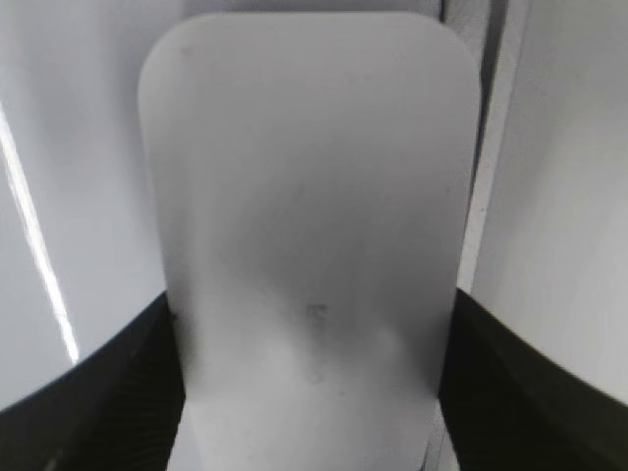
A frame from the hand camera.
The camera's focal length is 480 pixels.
Is point (x=486, y=97) at a shallower depth than point (x=209, y=196)? (yes/no) -> No.
Is point (x=549, y=416) in excess of 100 mm from the lens? (yes/no) -> No.
What's the distance from my viewpoint to point (x=49, y=306) (millimetres)? -> I'd say 151 mm.
